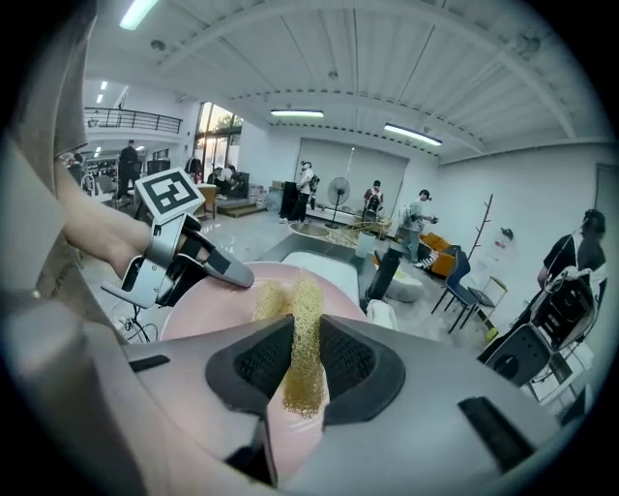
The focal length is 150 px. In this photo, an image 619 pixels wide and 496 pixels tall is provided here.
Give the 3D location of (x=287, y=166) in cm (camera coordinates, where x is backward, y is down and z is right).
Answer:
(-443.4, -254.6, -68.9)

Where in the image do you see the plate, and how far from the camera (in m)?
[209, 311], 0.165 m

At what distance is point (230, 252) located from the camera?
2.021 m

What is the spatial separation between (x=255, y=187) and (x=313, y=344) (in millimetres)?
5180

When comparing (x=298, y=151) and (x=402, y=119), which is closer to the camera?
(x=402, y=119)

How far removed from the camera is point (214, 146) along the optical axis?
16.582 feet

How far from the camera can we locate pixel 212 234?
2376 mm

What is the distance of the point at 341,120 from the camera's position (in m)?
3.052

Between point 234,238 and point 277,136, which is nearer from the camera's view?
point 234,238

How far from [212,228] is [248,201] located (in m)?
2.211

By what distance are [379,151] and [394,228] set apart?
7.704 feet

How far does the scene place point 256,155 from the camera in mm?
4507

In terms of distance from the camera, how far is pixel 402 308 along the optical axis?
1434 millimetres

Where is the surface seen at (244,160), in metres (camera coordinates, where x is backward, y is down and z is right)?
(-4.657, -3.046, -2.351)

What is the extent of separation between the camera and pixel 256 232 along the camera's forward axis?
9.281 feet

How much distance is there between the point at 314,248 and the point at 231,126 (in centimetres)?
686.4

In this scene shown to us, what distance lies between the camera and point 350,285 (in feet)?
1.682

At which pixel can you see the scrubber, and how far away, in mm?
[302,339], 98 mm

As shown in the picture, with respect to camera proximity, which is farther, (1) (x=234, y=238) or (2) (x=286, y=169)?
(2) (x=286, y=169)
